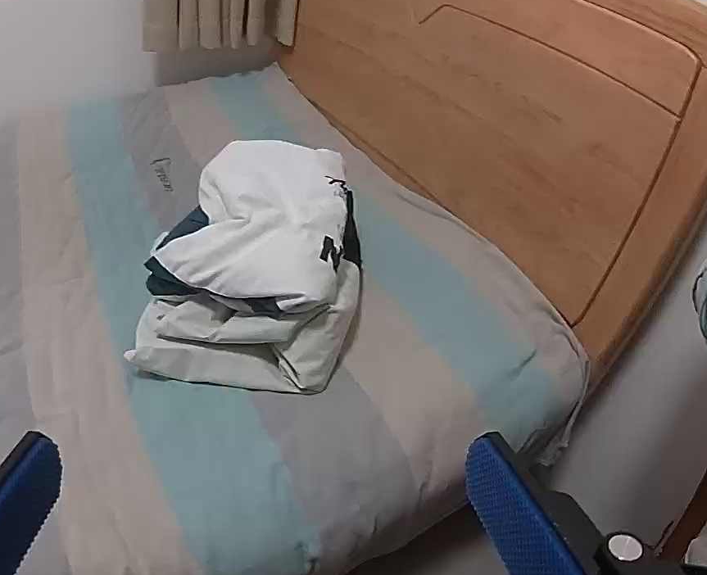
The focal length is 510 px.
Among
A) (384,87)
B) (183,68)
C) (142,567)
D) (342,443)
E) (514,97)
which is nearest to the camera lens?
(142,567)

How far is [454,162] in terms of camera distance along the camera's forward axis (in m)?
0.986

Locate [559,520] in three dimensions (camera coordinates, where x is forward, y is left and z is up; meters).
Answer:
(0.088, -0.043, -0.046)

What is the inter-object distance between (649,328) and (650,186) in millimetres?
254

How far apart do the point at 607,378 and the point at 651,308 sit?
0.565 feet

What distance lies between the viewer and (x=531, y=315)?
32.16 inches

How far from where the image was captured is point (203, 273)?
2.061 feet

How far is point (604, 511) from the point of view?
89.1 cm

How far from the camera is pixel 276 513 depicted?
0.539m

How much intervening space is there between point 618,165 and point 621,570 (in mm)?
747

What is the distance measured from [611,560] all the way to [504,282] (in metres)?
0.828

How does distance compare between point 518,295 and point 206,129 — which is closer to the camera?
point 518,295

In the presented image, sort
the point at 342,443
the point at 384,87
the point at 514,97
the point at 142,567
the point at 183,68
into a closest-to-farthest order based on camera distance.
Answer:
the point at 142,567, the point at 342,443, the point at 514,97, the point at 384,87, the point at 183,68

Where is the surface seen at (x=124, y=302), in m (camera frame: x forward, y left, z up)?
(0.757, 0.369, -0.024)

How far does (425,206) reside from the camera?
105.2 cm

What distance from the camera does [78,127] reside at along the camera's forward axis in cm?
116.8

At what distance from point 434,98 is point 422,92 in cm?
3.9

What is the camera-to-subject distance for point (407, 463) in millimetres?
619

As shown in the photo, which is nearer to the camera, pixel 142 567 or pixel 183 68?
pixel 142 567

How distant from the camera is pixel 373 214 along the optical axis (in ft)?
3.339

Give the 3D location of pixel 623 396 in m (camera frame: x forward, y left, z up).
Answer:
(0.830, -0.510, -0.193)

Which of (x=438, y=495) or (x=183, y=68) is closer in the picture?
(x=438, y=495)

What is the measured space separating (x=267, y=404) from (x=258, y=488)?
0.122 metres
